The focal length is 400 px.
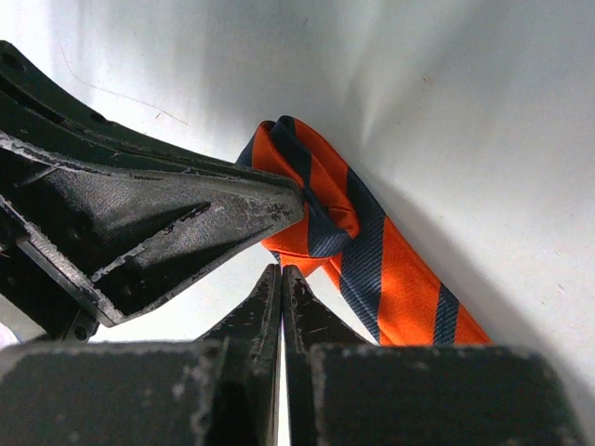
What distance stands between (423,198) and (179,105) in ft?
0.486

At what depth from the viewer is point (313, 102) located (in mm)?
170

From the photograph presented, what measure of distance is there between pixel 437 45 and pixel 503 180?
0.166ft

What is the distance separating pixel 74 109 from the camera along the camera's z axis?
0.458 ft

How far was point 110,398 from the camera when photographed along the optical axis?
0.104 ft

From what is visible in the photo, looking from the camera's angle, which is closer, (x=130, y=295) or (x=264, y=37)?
(x=130, y=295)

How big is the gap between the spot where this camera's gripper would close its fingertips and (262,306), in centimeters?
4.9

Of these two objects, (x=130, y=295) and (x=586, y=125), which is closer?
(x=586, y=125)

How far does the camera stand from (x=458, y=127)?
5.42 inches

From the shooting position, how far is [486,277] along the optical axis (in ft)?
0.465

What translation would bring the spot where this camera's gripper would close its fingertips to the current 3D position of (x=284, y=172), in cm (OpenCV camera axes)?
(0.1, -3.8, 1.0)

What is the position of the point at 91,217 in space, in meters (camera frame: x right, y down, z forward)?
(-0.072, -0.002, 0.137)

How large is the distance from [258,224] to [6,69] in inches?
3.88

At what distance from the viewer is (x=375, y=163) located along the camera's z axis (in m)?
0.159

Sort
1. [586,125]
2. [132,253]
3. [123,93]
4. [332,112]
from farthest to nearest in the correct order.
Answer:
[123,93], [332,112], [132,253], [586,125]

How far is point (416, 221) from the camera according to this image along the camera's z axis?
0.153 m

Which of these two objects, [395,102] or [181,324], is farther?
[181,324]

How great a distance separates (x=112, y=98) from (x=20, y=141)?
174 millimetres

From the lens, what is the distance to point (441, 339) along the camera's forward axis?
145 millimetres

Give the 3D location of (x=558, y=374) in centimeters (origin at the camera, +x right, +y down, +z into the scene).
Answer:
(8.6, 5.0, 13.4)

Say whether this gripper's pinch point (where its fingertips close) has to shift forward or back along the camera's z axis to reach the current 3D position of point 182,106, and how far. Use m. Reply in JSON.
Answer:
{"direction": "forward", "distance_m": 0.075}

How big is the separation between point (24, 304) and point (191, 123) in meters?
0.129

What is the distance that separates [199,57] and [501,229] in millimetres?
166

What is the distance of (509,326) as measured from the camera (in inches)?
5.51

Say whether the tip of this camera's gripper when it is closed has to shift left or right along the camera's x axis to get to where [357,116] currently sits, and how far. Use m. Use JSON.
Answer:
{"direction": "right", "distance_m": 0.030}

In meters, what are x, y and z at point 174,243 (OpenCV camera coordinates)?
(-0.046, 0.008, 0.149)

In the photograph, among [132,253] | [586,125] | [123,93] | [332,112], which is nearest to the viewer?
[586,125]
